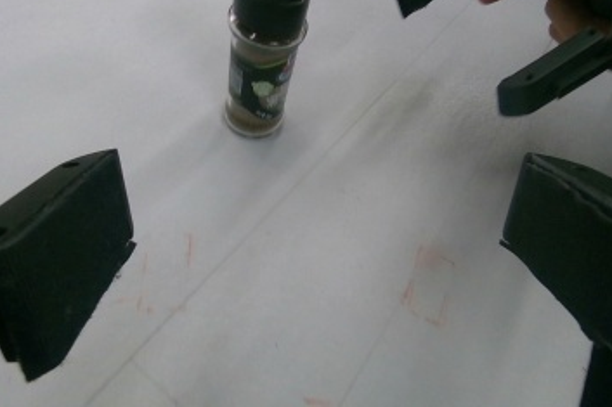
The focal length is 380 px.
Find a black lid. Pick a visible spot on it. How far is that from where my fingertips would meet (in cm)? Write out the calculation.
Where the fingertips would meet: at (311, 183), depth: about 10.8 cm
Black lid: at (271, 12), depth: about 17.4 cm
Forward = object depth - fingertip depth = 17.4 - 10.8 = 6.6 cm
Right of the fingertips: about -1.6 cm
Down from the fingertips: about -8.2 cm
Straight-line distance = sqrt(forward^2 + right^2 + down^2) = sqrt(6.6^2 + (-1.6)^2 + (-8.2)^2) = 10.6 cm
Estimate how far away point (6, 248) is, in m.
0.055
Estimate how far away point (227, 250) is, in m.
0.212
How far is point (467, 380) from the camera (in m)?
0.201
